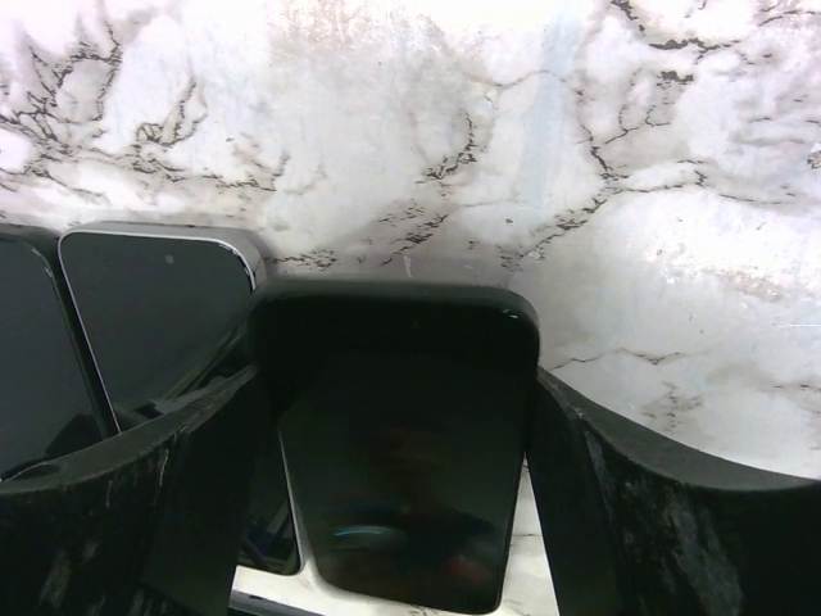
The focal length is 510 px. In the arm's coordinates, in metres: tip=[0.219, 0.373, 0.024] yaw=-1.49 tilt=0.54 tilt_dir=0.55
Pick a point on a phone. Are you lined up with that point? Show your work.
Phone: at (55, 413)
Where the gripper would land: (393, 377)
Gap right in the image ≈ -0.142 m
Gap up in the image ≈ -0.038 m
Image right, in the arm's axes = (cos(yaw), sin(yaw)) = (cos(-1.49), sin(-1.49)) = (0.081, -0.997)
Image up, in the arm's axes = (-sin(yaw), cos(yaw)) = (0.997, 0.081)
Move = gap right × image right + gap up × image up = -0.142 × (0.081, -0.997) + (-0.038) × (0.997, 0.081) = (-0.049, 0.138) m
New position = tip + move = (0.219, 0.373) + (-0.049, 0.138) = (0.170, 0.511) m
Length of the move = √((-0.049)² + 0.138²) = 0.146 m
Lined up (within 0.02 m)? 0.146 ≥ 0.02, so no
